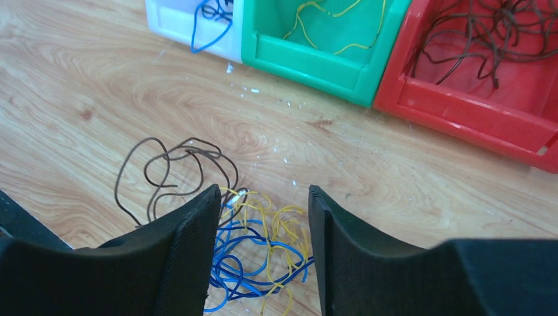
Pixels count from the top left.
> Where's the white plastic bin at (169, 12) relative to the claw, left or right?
left
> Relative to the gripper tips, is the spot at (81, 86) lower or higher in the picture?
higher
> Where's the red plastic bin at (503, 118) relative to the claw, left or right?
right
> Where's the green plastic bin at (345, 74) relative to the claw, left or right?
right
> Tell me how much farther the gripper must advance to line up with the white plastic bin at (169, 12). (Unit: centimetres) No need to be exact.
~20 centimetres
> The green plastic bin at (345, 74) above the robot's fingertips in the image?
yes
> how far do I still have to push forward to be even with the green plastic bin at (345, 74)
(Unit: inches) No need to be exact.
~4 inches
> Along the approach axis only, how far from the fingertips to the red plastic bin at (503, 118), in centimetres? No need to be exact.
~5 centimetres
